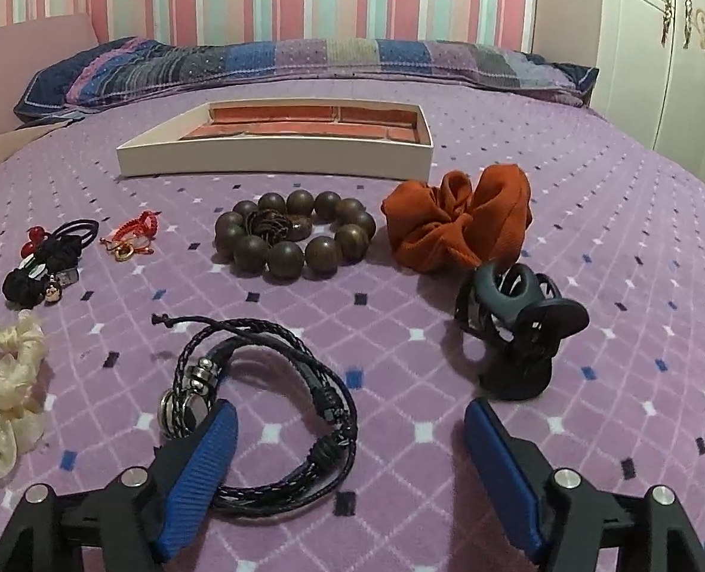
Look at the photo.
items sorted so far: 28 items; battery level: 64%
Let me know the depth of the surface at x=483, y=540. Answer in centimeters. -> 8.8 cm.
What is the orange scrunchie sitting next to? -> The orange scrunchie is next to a dark hair claw clip, with a beaded bracelet on its other side.
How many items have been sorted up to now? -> So far, 28 items have been sorted.
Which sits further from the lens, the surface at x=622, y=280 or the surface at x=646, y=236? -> The surface at x=646, y=236.
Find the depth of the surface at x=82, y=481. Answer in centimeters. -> 9.2 cm.
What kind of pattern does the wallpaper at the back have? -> Vertical stripes
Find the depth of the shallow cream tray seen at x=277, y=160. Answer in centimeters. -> 31.9 cm.
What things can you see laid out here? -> There is a beaded bracelet, a braided dark bracelet, an orange scrunchie, a dark claw clip, a cream scrunchie, a black hair tie with red beads, a small red stringy item and a shallow white box.
